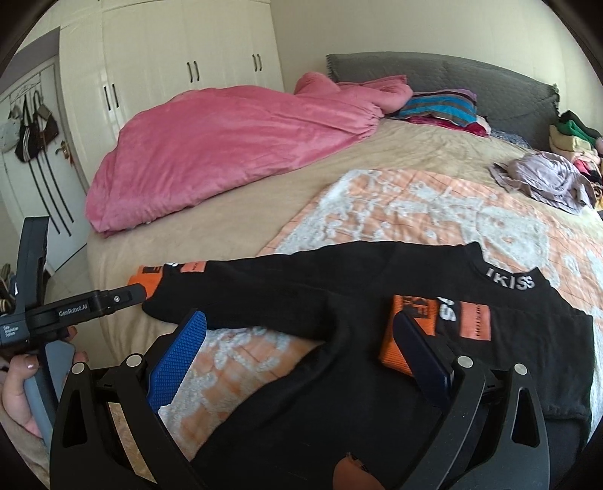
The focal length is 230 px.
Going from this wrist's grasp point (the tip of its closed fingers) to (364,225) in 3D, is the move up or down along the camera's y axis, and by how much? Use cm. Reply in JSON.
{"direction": "up", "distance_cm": 7.2}

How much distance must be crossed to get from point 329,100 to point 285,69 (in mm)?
1974

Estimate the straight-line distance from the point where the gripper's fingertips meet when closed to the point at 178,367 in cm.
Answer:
7.5

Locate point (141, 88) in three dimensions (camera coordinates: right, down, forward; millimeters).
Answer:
(-1269, -1267, 1178)

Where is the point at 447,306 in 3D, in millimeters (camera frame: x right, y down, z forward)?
(158, 63, 205)

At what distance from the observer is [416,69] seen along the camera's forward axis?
1.29 meters

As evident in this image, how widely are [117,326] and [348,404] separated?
0.34 meters

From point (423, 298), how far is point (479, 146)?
1.12m

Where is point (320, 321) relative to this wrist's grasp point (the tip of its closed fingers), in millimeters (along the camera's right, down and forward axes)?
(19, 37, 93)

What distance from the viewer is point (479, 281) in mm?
231

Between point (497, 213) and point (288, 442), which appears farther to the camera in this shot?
point (497, 213)

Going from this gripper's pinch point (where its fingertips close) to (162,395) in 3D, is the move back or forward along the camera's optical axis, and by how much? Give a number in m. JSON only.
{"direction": "back", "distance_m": 0.068}

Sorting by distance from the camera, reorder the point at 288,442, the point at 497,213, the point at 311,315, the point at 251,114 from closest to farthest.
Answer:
the point at 288,442
the point at 311,315
the point at 497,213
the point at 251,114

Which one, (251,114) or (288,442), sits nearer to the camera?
(288,442)

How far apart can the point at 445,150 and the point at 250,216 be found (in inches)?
31.74

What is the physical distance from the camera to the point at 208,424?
0.16 meters

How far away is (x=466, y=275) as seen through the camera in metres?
0.24

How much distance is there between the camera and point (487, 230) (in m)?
0.32

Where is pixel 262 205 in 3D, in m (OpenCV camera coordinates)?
(-0.083, -0.092, 0.494)

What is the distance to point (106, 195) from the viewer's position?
434 mm

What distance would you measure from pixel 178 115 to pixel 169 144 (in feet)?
0.28

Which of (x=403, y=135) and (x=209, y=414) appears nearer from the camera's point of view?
(x=209, y=414)

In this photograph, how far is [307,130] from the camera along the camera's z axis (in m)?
0.67

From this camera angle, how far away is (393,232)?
34.6 cm

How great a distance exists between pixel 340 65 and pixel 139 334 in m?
2.39

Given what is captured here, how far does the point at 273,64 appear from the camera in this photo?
2.07 metres

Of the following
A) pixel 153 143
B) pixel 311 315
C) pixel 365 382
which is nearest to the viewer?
pixel 365 382
